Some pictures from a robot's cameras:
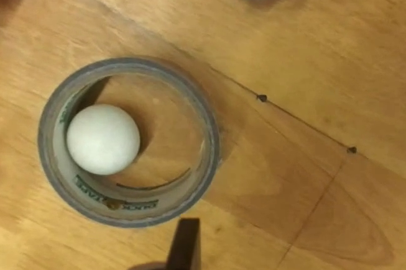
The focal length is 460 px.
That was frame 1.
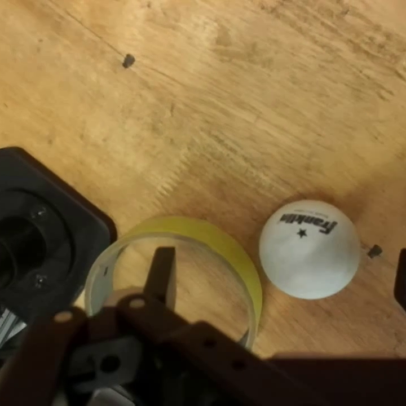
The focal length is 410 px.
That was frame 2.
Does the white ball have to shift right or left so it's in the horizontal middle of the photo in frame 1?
right

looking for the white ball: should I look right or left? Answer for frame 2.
right

